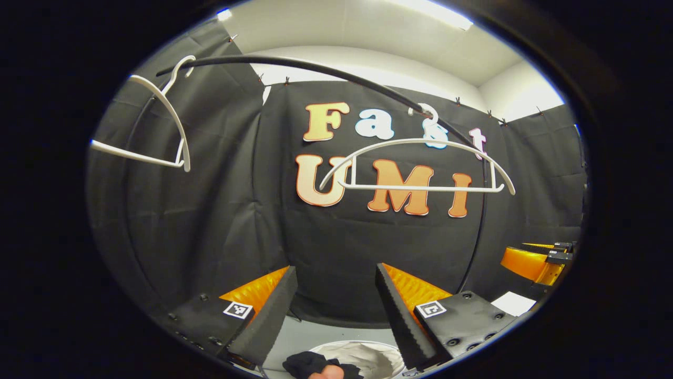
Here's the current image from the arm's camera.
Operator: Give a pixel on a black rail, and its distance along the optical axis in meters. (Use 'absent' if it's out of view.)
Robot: (315, 68), 0.185 metres
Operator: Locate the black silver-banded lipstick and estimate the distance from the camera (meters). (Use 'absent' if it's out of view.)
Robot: absent
